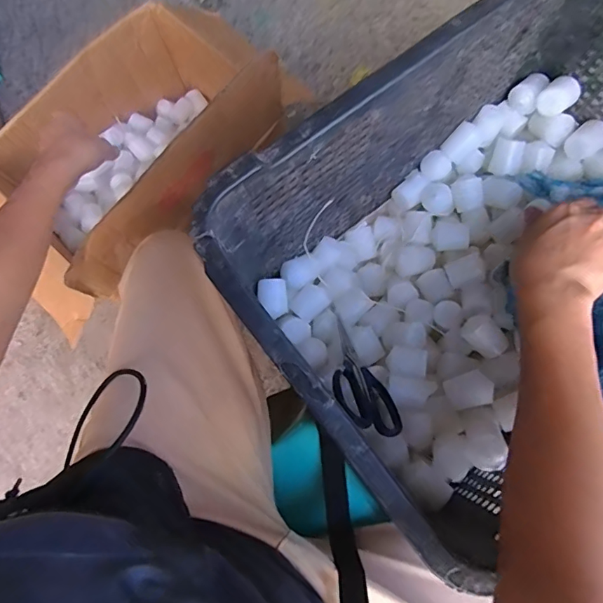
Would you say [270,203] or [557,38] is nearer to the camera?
[270,203]

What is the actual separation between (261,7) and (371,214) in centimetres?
80.1

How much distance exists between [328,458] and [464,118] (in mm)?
450

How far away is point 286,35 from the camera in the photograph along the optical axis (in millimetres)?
1139

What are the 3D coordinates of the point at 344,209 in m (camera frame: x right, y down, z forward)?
(0.054, -0.115, 0.595)

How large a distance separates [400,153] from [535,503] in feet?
1.36

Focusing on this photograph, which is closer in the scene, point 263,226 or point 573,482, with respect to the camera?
point 573,482

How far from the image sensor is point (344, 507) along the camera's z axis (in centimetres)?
49.3

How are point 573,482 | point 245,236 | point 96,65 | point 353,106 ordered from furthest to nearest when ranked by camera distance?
point 96,65 > point 245,236 > point 353,106 > point 573,482

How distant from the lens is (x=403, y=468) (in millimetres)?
481

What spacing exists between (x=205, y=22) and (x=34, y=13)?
638 mm

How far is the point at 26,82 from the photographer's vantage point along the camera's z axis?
1172 mm

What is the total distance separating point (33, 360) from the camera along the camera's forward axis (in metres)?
0.99

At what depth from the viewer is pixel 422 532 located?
0.32 meters

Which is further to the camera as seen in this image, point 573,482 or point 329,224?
point 329,224

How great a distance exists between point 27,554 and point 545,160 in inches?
26.23

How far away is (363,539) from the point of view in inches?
18.31

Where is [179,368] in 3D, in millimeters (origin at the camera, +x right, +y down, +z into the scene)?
(-124, 68, 484)

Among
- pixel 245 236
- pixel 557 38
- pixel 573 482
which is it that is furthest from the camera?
pixel 557 38

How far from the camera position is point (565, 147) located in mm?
608

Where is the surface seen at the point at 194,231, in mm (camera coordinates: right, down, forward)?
(-84, -56, 377)

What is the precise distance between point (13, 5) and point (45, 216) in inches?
45.08

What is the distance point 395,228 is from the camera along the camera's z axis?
25.61 inches
